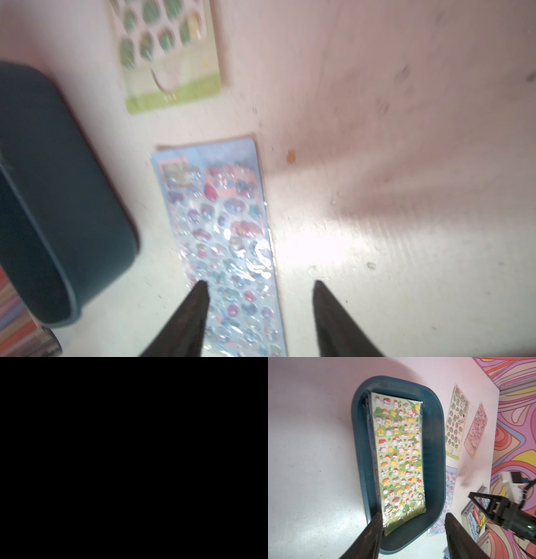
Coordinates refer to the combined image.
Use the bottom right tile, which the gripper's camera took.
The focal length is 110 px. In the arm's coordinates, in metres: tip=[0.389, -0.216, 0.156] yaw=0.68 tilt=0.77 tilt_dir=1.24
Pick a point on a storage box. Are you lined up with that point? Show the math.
Storage box: pixel (436, 435)
Going straight down, the gripper lands at: (370, 485)
Gap right in the image ≈ 0.131 m
Gap up in the image ≈ 0.078 m
Image right, in the arm's axes = (cos(yaw), sin(yaw)) = (cos(0.68), sin(0.68)) = (0.778, 0.629)
Image up, in the arm's axes = (-sin(yaw), cos(yaw)) = (-0.629, 0.778)
Move = gap right × image right + gap up × image up = 0.131 × (0.778, 0.629) + 0.078 × (-0.629, 0.778) = (0.053, 0.143) m
Goal = tip + move = (0.389, -0.216) + (0.053, 0.143) = (0.442, -0.073) m
Distance to move = √(0.053² + 0.143²) = 0.153 m
Lined up (within 0.02 m)? 0.153 ≥ 0.02, so no
